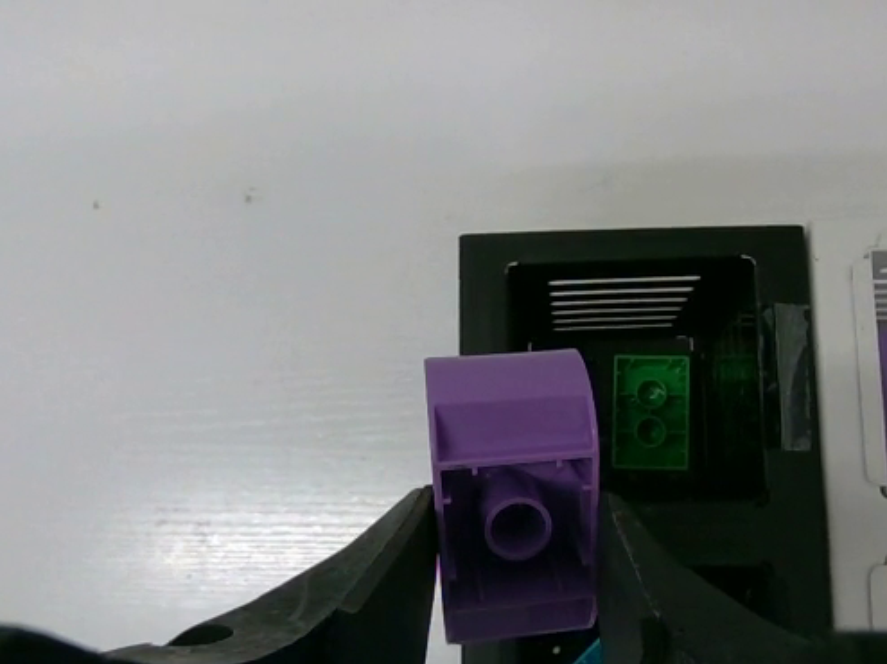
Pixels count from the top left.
Would a robot that picked up the purple lego near <514, 517> and carried it to the green brick near <652, 411> need to move it farther from the camera or closer to the camera?

Farther.

If the robot picked up the green brick near <652, 411>, which horizontal direction would it need to carry it to reach the purple lego near <514, 517>?

Left.

Down or up in the picture: which way must the purple lego near <514, 517> go to end up at the green brick near <652, 411>?

Up.

I'm curious, is the purple lego near <514, 517> wider than 0.08 m?

No.

Is the green brick near <652, 411> too wide to fit in a gripper that opens to 0.056 m?

No.

